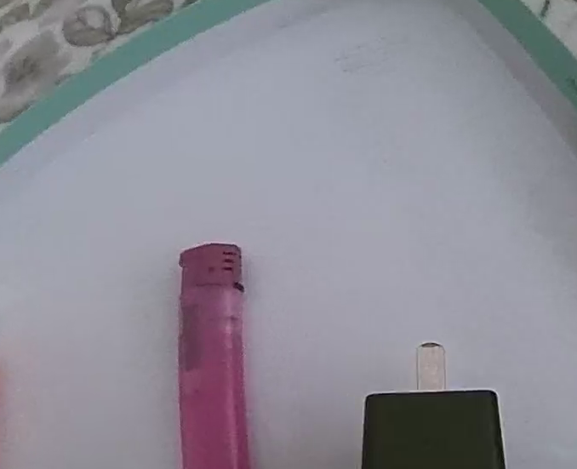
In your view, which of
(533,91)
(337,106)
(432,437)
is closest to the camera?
(432,437)

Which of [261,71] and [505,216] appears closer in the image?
[505,216]

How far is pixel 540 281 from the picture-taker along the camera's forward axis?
13.1cm

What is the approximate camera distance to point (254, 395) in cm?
14.2

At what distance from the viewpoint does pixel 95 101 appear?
8.26 inches

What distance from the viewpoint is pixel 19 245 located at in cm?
20.5

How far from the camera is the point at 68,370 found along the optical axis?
168 mm

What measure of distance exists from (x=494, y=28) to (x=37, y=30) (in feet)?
0.925

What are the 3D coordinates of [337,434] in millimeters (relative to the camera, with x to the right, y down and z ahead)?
(12, 52, 130)

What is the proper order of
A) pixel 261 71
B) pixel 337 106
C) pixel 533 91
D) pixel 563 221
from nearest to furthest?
pixel 563 221 → pixel 533 91 → pixel 337 106 → pixel 261 71

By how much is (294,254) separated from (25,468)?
122mm

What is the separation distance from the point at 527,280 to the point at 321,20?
13.7 cm

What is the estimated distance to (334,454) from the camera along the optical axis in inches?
5.04

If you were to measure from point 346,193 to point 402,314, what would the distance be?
44mm

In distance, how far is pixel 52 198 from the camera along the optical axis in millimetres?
209

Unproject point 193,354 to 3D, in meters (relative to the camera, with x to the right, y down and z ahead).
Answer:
(-0.027, 0.032, 0.144)

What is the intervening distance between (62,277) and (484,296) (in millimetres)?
150

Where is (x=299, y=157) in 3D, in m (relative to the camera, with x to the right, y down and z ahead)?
(0.003, -0.026, 0.175)

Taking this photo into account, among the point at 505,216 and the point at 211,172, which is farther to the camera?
the point at 211,172

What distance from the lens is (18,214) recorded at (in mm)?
214

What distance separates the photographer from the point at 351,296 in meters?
0.146

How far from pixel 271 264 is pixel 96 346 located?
6.7cm

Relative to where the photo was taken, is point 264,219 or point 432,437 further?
point 264,219
